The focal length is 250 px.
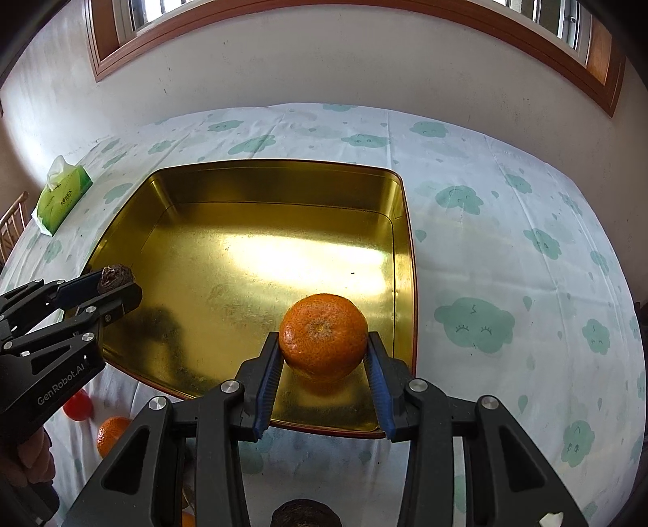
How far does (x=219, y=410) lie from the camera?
0.063m

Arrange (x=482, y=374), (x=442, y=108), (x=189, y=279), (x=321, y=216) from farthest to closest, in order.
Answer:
(x=442, y=108), (x=321, y=216), (x=189, y=279), (x=482, y=374)

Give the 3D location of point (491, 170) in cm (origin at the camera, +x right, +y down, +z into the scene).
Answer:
(24.2, -15.1, 27.5)

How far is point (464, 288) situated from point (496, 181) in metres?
0.203

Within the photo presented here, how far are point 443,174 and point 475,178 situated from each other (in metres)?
0.051

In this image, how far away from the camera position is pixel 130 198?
17.0 centimetres

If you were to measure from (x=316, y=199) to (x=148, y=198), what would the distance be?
6.61 inches

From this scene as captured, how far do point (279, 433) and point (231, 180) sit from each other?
198mm

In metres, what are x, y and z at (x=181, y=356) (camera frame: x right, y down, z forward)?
(-0.098, 0.056, 0.147)

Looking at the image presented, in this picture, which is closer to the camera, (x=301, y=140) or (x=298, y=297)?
(x=298, y=297)

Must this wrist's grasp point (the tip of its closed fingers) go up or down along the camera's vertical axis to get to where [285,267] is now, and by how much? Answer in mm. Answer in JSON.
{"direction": "up", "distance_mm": 43}

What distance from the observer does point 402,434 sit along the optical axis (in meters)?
0.062

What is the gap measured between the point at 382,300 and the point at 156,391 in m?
0.174

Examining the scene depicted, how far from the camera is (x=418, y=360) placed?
14.6 cm

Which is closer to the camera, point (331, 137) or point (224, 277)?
point (224, 277)

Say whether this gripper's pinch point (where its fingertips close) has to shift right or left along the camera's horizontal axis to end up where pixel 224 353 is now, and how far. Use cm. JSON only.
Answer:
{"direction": "left", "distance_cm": 6.6}

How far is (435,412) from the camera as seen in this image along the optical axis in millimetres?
61

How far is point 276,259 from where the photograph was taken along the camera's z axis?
0.625 feet

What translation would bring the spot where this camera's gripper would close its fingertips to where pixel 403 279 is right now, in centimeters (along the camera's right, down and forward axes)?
(4.8, -3.4, 1.7)

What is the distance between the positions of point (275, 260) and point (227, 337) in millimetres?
69

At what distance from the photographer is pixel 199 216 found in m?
0.220

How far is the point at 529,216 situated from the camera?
0.740 feet

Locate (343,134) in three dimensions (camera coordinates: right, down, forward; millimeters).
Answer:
(29, -196, 307)

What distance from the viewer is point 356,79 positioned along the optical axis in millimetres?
406

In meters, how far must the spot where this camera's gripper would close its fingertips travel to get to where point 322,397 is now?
0.036

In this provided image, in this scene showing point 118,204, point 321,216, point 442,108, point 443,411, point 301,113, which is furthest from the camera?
point 442,108

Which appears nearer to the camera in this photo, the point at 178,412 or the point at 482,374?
the point at 178,412
